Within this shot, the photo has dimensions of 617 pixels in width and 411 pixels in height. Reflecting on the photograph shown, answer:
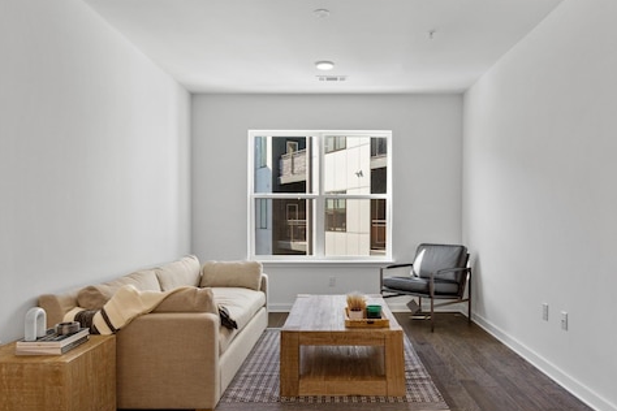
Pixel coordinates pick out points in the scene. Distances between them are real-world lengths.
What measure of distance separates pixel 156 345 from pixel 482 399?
1.94m

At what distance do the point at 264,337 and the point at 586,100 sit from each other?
3.20m

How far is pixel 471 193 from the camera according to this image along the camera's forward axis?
582cm

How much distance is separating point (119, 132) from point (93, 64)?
0.59m

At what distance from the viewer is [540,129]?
3916mm

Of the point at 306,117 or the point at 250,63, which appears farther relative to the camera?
the point at 306,117

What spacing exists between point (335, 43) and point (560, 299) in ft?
8.60

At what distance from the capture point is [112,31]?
415 cm

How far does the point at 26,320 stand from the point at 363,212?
4.37m

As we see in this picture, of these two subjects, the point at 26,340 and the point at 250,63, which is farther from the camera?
the point at 250,63

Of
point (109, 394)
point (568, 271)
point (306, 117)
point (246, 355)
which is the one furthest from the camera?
point (306, 117)

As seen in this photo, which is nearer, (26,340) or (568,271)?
(26,340)

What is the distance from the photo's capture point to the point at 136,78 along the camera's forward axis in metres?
4.61

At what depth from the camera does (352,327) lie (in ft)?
10.8

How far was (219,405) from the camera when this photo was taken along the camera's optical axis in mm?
3107

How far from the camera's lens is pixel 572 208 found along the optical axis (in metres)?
3.39

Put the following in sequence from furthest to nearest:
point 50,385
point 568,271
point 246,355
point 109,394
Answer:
point 246,355
point 568,271
point 109,394
point 50,385

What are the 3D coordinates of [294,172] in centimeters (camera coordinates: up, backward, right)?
(40, -649, -16)

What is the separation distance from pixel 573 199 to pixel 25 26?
339cm

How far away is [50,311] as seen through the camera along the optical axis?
2969 mm

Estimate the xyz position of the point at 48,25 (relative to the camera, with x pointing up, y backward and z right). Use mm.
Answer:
(1059, -3255, -1526)

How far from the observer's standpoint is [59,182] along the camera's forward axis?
3.33m

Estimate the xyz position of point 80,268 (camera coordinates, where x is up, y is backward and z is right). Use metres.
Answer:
(-0.42, -3.56, -1.50)
